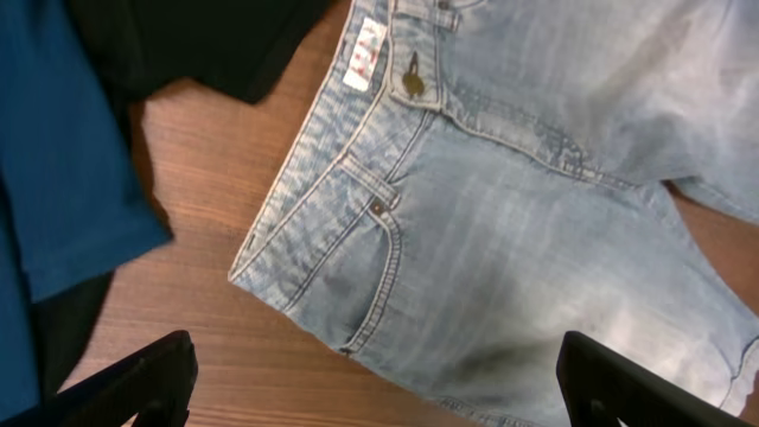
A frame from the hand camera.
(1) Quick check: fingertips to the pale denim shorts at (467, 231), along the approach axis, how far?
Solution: 20.1 cm.
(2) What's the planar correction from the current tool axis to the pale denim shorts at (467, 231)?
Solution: Right 7.0 cm, then down 7.6 cm.
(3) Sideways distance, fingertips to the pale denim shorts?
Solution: Right 7.0 cm.
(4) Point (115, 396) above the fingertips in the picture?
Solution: No.
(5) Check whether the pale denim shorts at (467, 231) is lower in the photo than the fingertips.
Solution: No.
